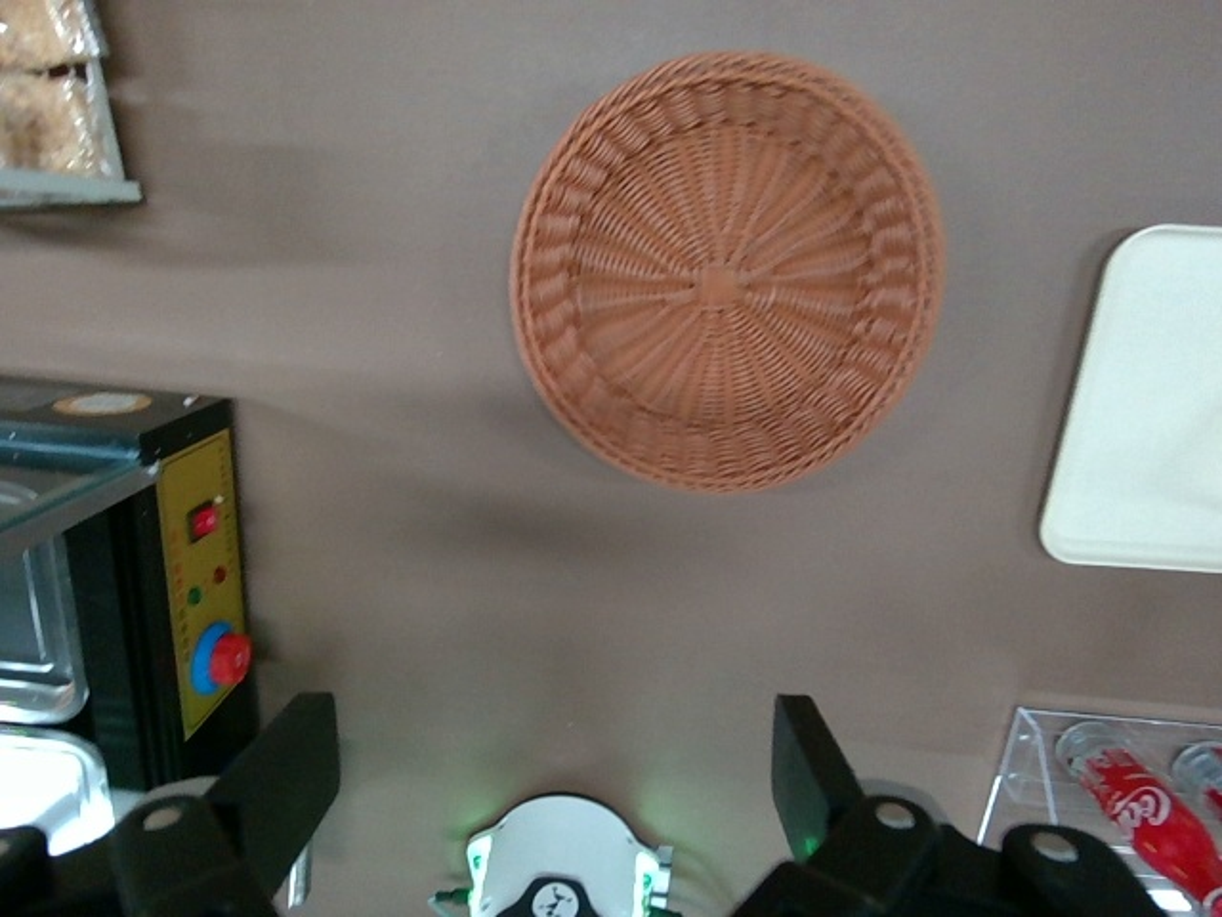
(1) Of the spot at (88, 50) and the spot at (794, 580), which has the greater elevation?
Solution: the spot at (88, 50)
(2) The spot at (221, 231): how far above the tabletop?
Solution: roughly 0.0 centimetres
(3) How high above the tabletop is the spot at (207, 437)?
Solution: roughly 4.3 centimetres
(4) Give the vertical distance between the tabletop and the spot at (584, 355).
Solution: roughly 1.7 centimetres
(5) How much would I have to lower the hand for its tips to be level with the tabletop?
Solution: roughly 43.7 centimetres
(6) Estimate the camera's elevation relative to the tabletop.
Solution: roughly 57.5 centimetres
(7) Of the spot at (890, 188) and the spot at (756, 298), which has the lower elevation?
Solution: the spot at (756, 298)
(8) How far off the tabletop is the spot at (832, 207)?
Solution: roughly 1.5 centimetres
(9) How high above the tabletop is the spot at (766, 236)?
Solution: roughly 1.7 centimetres
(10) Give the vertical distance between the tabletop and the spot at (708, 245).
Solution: roughly 1.7 centimetres
